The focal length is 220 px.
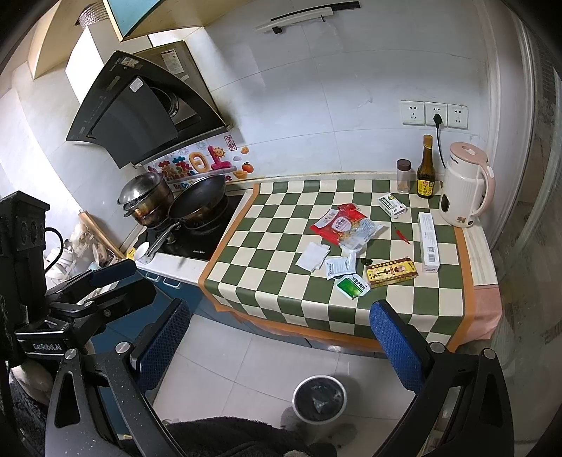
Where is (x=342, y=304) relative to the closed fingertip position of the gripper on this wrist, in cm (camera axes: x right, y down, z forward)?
(16.7, 12.6, 39.7)

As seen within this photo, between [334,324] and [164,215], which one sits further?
[164,215]

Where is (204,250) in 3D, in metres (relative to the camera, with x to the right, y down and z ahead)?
(-0.295, 0.044, 0.867)

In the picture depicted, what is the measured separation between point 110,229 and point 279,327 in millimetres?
1155

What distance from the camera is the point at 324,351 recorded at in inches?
45.72

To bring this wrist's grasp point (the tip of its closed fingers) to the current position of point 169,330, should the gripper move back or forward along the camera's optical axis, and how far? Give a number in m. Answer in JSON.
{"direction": "back", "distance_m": 0.042}

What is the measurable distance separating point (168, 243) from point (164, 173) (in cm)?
55.6

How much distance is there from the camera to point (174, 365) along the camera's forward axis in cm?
135.6

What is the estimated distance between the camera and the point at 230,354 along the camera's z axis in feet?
4.35

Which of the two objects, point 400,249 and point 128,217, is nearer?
point 400,249

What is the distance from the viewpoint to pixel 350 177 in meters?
0.88

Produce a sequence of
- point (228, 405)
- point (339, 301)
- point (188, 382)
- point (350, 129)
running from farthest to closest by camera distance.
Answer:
point (188, 382), point (228, 405), point (350, 129), point (339, 301)

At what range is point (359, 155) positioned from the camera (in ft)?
2.58

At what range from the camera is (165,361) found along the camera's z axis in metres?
0.08

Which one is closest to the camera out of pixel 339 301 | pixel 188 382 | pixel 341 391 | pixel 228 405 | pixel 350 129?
pixel 339 301

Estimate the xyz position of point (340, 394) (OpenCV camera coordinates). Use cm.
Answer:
(30.5, 74.7, 83.8)

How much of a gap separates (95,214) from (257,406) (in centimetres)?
148.6

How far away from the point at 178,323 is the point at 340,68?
2.681 ft

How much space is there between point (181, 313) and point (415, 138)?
0.87m

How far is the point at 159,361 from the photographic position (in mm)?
75

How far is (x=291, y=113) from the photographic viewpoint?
2.469 feet

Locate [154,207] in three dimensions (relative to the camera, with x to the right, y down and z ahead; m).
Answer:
(-0.649, -0.171, 1.026)

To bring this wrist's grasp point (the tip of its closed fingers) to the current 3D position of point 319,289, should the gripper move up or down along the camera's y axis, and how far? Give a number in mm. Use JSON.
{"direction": "down", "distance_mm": 98}

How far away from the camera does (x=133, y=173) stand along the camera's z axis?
1.16 metres

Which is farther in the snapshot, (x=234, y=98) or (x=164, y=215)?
(x=164, y=215)

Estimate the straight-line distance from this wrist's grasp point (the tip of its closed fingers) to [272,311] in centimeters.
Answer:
56.9

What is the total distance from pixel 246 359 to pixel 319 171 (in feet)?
3.92
